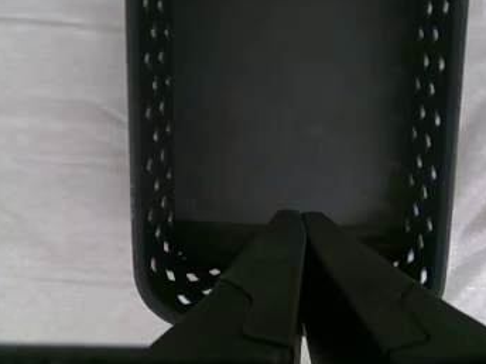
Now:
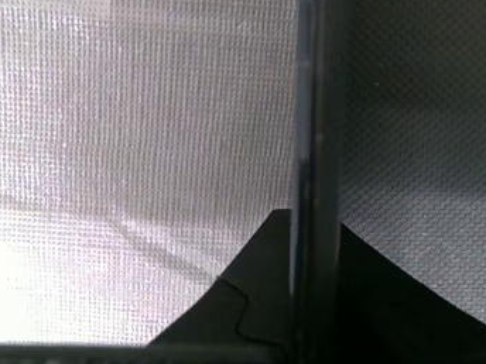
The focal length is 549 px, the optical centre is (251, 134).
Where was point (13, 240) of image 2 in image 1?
[63, 118]
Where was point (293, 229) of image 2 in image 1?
on the gripper
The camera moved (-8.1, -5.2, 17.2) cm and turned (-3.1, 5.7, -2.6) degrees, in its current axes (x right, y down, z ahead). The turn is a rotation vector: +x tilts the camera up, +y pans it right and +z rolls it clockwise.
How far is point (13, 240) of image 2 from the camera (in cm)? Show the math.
In image 1: (63, 118)
Lens distortion: small
Corrected for the turn = (63, 118) rotated by (3.1, -5.7, 2.6) degrees = (0, 77)
Shift in y = 77 - 240 = -163 px
Pixels from centre = 77 - 134 = -57 px
Depth = (focal length × move down - pixels from centre × move ahead) / shift = (549 × (-5.2) - (-57) × 17.2) / (-163) = (-2854.8 - (-980.4)) / (-163) = -1874.4 / (-163) = 11.5 cm
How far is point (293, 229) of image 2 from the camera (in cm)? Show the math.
In image 1: it moves with the camera, so can't triangulate
Estimated depth ≈ 9.2 cm
